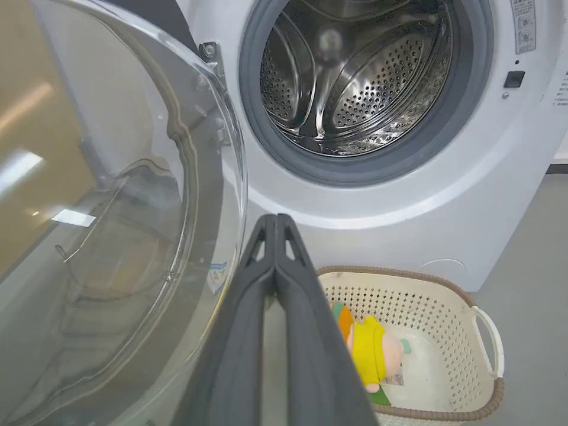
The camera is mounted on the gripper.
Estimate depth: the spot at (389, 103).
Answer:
67.9 cm
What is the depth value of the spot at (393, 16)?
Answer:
59.9 cm
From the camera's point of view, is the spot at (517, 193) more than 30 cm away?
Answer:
yes
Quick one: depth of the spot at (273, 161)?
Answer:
46.7 cm
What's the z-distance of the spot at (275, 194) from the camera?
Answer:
50.5 cm
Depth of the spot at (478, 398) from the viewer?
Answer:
39.9 cm
